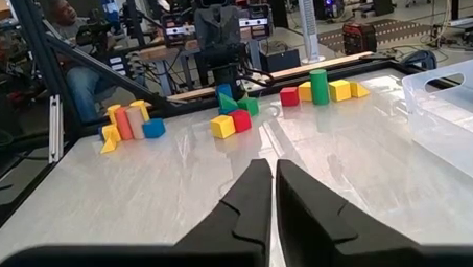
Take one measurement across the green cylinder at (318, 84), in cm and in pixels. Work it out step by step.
Actual size ≈ 6.5 cm
Endpoints: (317, 69), (321, 103)
Size in pixels = √((321 - 317)² + (103 - 69)²) = 34 px
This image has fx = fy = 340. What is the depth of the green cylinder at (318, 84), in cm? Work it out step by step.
Depth = focal length × actual size / size in pixels = 340 × 6.5 / 34 = 65.0 cm
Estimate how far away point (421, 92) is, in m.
0.452
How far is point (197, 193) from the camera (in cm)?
44.3
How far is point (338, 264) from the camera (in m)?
0.055
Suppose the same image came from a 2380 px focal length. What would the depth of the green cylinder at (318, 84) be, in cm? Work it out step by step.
Depth = focal length × actual size / size in pixels = 2380 × 6.5 / 34 = 455.0 cm
